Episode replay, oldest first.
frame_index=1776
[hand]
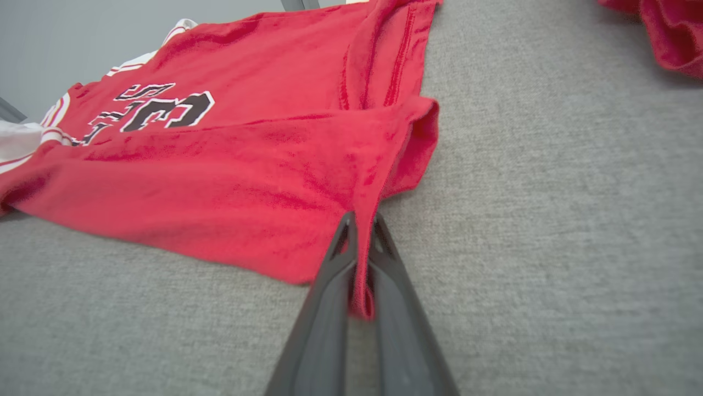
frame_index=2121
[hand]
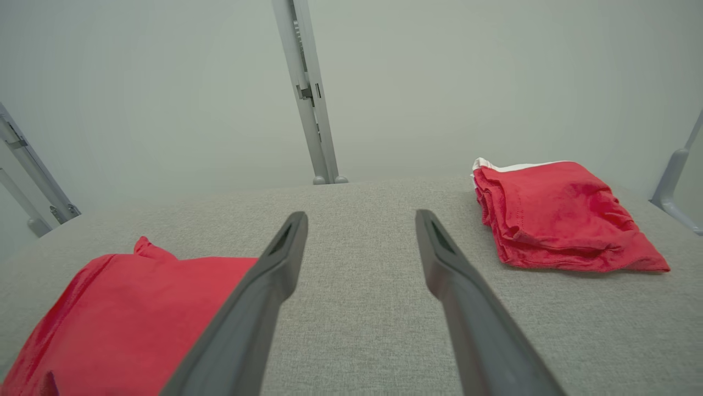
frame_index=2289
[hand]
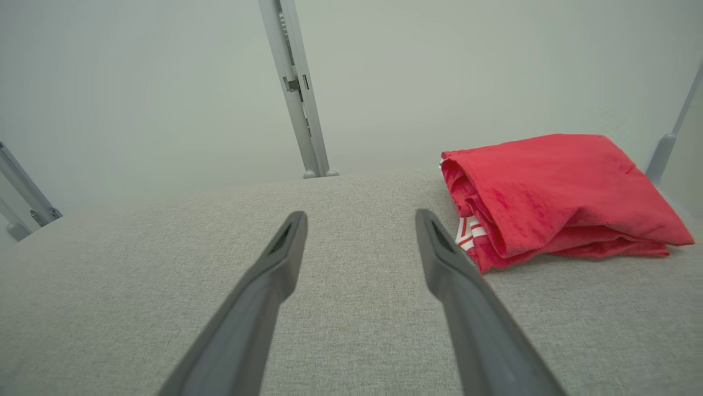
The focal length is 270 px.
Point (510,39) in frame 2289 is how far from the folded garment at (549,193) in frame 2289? Roughly 51.4 centimeters.
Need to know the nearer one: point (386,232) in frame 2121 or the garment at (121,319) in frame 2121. The garment at (121,319) in frame 2121.
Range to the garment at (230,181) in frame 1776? Roughly 12.4 centimeters.
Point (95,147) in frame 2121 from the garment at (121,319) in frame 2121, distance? Roughly 95.2 centimeters.
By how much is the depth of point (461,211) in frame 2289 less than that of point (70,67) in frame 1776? 42.8 centimeters.
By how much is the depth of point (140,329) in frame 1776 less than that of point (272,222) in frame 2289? 25.9 centimeters.
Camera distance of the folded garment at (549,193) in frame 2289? Roughly 23.3 centimeters.
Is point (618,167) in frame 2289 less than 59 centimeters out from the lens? Yes.
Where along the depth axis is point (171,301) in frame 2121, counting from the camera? Roughly 24.9 centimeters.
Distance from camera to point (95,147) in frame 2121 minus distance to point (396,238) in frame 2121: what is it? Roughly 55.3 centimeters.
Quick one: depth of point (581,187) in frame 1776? Roughly 9.0 centimeters.
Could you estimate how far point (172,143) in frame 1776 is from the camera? Roughly 15.4 centimeters.
